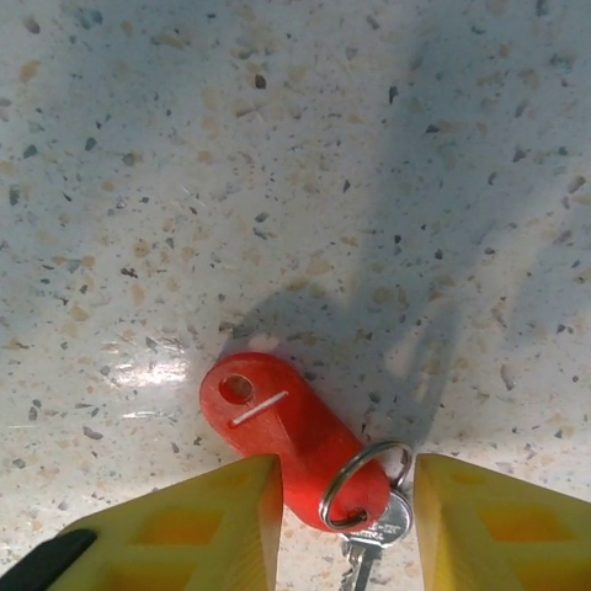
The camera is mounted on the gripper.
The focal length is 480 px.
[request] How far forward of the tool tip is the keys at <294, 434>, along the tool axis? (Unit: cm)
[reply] 0.5 centimeters
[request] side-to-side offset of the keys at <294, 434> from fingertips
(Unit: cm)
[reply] 1.1 centimeters left
